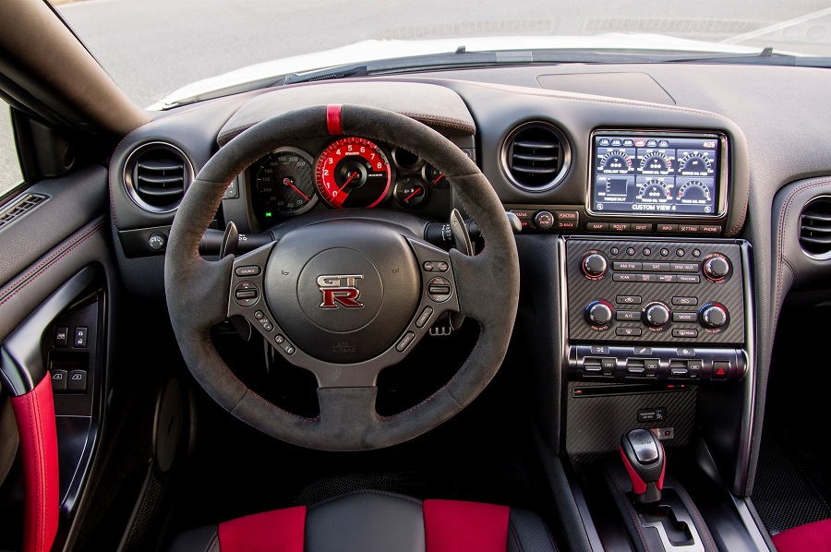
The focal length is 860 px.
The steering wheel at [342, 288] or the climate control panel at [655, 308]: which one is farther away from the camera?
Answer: the climate control panel
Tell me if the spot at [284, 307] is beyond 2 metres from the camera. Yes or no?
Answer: no
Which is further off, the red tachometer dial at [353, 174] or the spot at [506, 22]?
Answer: the spot at [506, 22]
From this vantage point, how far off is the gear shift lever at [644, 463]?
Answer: ~1.128 metres
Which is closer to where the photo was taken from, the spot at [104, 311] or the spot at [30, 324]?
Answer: the spot at [30, 324]
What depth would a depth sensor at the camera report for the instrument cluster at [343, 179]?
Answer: ~1.150 metres
